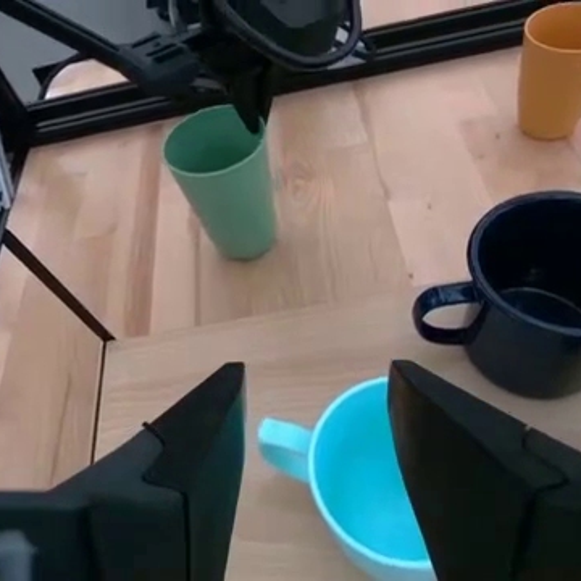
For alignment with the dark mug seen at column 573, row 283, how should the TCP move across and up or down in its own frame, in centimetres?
19.4 to the right and 5.9 down

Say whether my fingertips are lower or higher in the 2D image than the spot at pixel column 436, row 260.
lower

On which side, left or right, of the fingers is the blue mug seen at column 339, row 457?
right

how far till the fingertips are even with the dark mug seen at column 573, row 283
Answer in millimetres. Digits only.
229

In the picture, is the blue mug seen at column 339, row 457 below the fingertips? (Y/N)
Y

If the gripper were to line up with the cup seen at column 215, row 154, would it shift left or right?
left

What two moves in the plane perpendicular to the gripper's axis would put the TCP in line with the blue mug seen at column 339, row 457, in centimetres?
2.8 to the right and 12.1 down

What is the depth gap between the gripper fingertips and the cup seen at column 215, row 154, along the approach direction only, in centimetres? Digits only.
37.5

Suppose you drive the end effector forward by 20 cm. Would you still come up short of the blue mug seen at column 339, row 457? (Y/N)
N

